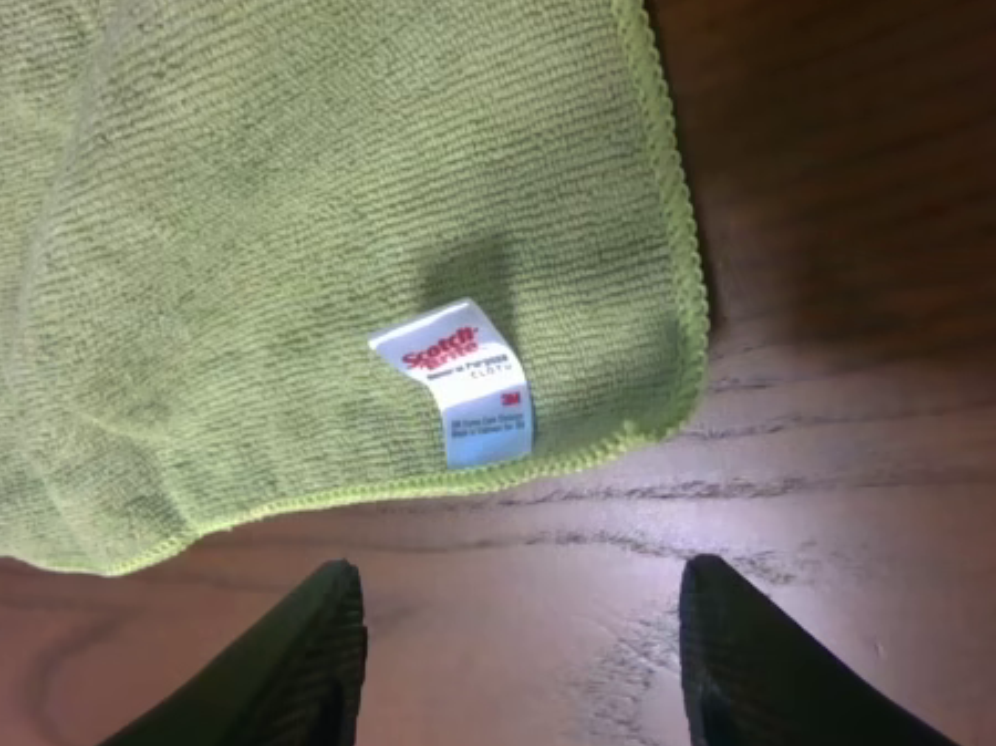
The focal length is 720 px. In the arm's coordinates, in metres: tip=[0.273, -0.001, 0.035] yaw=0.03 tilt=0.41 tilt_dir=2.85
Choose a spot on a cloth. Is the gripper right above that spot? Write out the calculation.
Cloth: at (175, 162)
Going straight down, the gripper lands at: (602, 472)
Error right in the image ≈ -0.097 m
Error up in the image ≈ 0.054 m
Image right, in the arm's axes = (cos(yaw), sin(yaw)) = (cos(0.03), sin(0.03)) = (1.000, 0.030)
Image up, in the arm's axes = (-sin(yaw), cos(yaw)) = (-0.030, 1.000)
Move = error right × image right + error up × image up = -0.097 × (1.000, 0.030) + 0.054 × (-0.030, 1.000) = (-0.099, 0.051) m
Target = tip + move = (0.273, -0.001) + (-0.099, 0.051) = (0.174, 0.050) m
Distance to move = √((-0.099)² + 0.051²) = 0.111 m
Lined up (within 0.02 m)? 0.111 ≥ 0.02, so no
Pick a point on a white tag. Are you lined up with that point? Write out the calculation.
White tag: at (445, 346)
Going straight down, the gripper lands at: (602, 472)
Error right in the image ≈ -0.032 m
Error up in the image ≈ 0.020 m
Image right, in the arm's axes = (cos(yaw), sin(yaw)) = (cos(0.03), sin(0.03)) = (1.000, 0.030)
Image up, in the arm's axes = (-sin(yaw), cos(yaw)) = (-0.030, 1.000)
Move = error right × image right + error up × image up = -0.032 × (1.000, 0.030) + 0.020 × (-0.030, 1.000) = (-0.033, 0.019) m
Target = tip + move = (0.273, -0.001) + (-0.033, 0.019) = (0.240, 0.018) m
Distance to move = √((-0.033)² + 0.019²) = 0.038 m
Lined up (within 0.02 m)? 0.038 ≥ 0.02, so no
